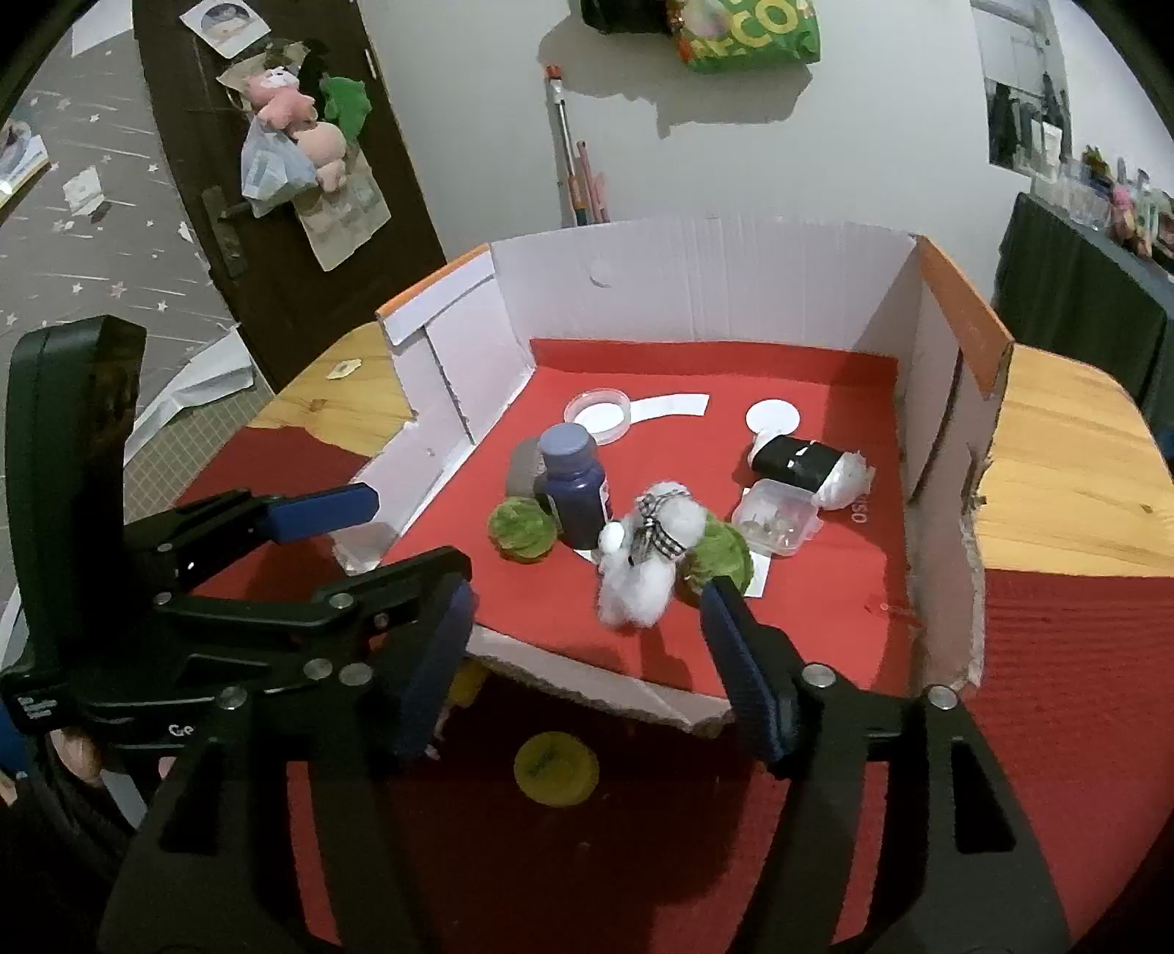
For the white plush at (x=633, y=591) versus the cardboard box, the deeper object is the cardboard box.
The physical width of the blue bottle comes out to 1.2 inches.
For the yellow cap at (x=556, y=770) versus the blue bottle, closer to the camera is the yellow cap.
